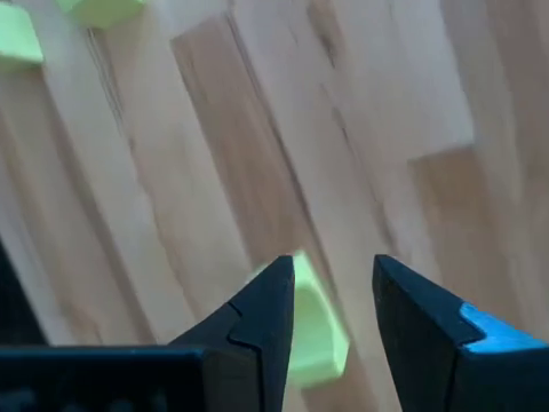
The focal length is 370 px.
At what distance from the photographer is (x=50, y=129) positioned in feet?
0.79

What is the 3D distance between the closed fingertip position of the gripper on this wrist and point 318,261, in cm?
9.6

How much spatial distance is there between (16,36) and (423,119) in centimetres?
22.5

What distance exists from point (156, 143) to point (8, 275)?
0.561 feet

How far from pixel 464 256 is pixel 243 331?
151 millimetres

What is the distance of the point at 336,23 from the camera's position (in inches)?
6.79

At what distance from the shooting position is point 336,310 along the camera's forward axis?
0.21 metres

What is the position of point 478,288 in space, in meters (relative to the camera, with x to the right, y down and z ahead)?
(0.103, 0.042, 0.179)

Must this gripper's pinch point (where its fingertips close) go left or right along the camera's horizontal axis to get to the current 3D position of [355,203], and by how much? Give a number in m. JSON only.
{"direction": "right", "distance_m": 0.023}

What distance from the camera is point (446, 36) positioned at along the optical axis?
15.9cm

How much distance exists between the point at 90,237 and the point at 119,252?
0.90 inches

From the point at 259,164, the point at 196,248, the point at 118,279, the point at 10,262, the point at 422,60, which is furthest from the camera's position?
the point at 10,262

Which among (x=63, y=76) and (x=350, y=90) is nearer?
(x=350, y=90)

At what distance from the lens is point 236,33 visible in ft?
0.62

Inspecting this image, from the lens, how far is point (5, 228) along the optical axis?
0.903 ft

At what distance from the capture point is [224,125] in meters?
0.20

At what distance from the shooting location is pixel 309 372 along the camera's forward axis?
7.88 inches

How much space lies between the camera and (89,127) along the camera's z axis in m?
0.23

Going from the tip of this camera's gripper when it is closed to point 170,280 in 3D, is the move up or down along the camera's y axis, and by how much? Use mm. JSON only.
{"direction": "down", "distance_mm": 28}

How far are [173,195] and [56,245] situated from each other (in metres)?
0.10

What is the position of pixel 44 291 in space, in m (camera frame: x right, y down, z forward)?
(-0.165, 0.061, 0.279)

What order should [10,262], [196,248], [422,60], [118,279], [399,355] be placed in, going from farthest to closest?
[10,262] → [118,279] → [196,248] → [422,60] → [399,355]

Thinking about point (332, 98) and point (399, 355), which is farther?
point (332, 98)

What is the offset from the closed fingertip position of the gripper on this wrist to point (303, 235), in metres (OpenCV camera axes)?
(-0.003, -0.003, 0.095)

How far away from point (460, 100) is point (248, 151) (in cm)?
10.7

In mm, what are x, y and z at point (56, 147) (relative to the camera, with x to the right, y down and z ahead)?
(-136, -37, 243)
